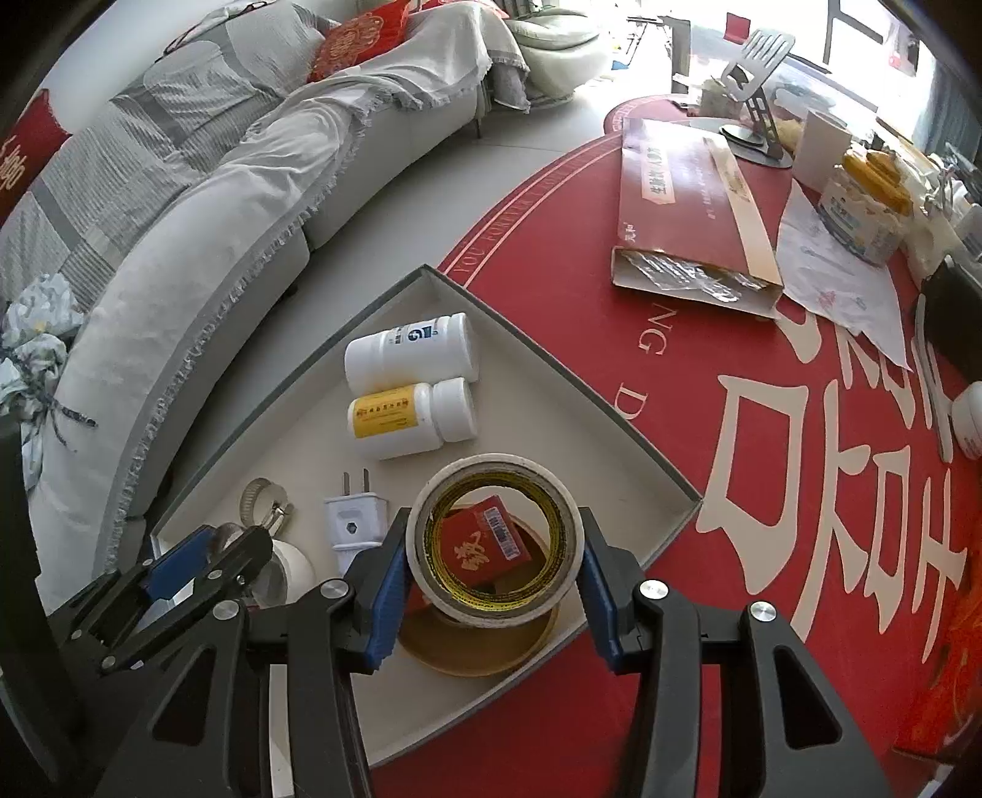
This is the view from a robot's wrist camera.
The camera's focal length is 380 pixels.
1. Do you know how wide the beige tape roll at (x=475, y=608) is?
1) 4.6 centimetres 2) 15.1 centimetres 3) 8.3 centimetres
1
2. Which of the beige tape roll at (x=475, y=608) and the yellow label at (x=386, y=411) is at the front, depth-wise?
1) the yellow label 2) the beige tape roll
2
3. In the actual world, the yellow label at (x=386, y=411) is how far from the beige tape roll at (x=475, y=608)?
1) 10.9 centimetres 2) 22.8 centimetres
1
